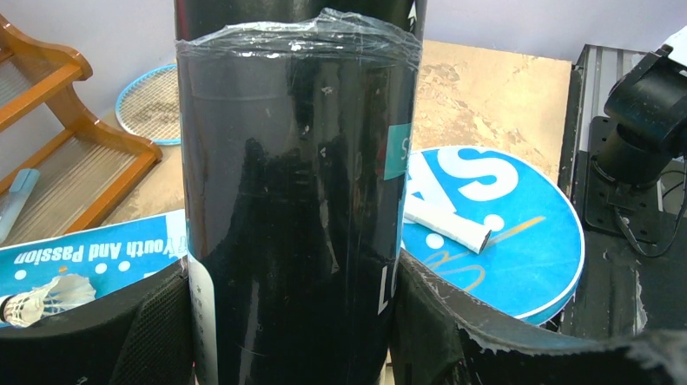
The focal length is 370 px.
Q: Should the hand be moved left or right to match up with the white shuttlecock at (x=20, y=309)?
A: Relative to my fingers, the white shuttlecock at (x=20, y=309) is on my left.
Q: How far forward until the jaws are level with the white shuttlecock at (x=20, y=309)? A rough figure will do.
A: Moving straight along its axis, the tool tip reaches the level of the white shuttlecock at (x=20, y=309) after 68 millimeters.
